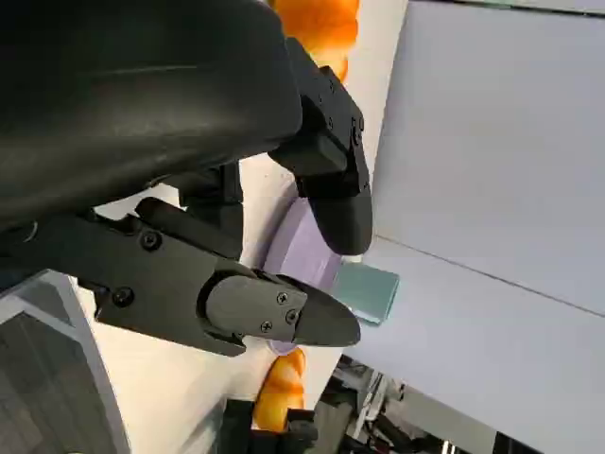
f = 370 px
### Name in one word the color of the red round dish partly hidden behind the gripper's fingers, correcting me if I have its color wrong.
Purple

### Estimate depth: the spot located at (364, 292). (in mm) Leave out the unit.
573

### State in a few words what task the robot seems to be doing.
handling items on a table

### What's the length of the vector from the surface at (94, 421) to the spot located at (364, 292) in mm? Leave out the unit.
1184

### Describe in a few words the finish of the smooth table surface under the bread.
plain and pale

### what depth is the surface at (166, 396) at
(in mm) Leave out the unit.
266

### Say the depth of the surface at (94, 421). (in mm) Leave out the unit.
1240

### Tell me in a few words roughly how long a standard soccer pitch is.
about 105 meters

